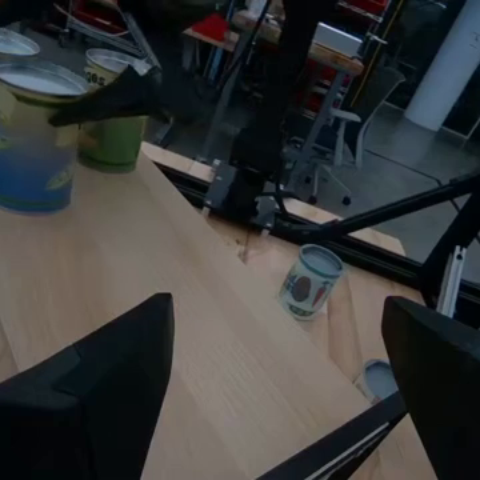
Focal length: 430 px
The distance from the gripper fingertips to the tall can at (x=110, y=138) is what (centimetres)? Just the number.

35.5

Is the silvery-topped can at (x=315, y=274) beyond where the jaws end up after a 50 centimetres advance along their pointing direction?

no

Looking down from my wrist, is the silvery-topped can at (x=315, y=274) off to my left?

no

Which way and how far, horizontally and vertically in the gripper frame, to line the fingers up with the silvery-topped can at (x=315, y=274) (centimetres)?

7.3 right; 16.6 down

